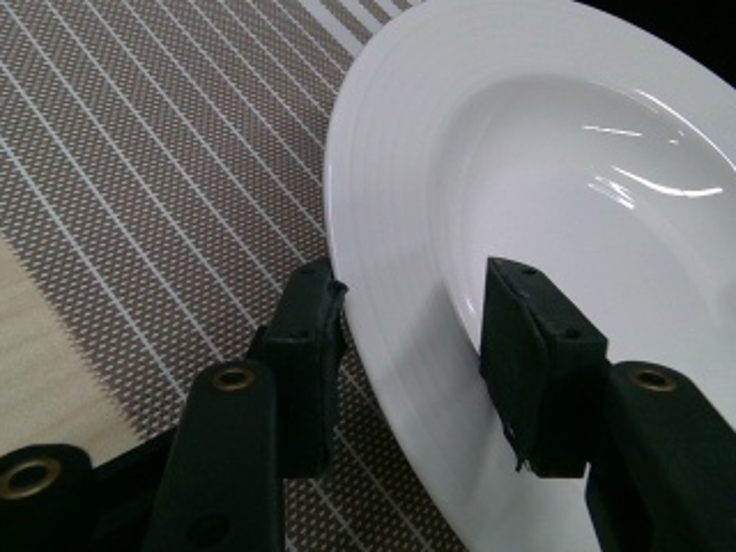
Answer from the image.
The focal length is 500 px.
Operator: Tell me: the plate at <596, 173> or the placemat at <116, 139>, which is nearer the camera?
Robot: The placemat is closer to the camera.
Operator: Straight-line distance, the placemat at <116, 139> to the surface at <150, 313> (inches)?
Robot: Close to 2.4 inches.
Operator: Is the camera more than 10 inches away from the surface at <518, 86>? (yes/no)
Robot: No
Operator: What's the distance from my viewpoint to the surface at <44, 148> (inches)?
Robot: Somewhere near 5.7 inches.
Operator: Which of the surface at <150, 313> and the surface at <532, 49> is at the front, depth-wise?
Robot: The surface at <150, 313> is closer to the camera.
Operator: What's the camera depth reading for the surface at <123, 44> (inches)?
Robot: Close to 7.0 inches.
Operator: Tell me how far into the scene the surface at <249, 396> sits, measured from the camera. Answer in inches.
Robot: Depth: 2.6 inches.
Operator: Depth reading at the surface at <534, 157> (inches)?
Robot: I'd say 7.0 inches.
